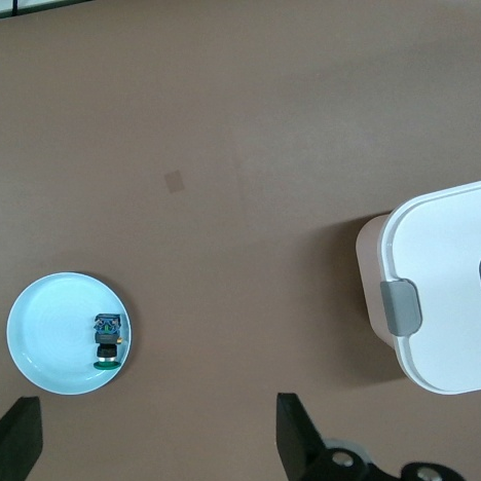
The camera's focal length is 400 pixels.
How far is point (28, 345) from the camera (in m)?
0.601
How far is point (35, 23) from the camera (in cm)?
58.0
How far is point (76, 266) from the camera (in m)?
0.599
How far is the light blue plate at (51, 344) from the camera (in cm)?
59.7
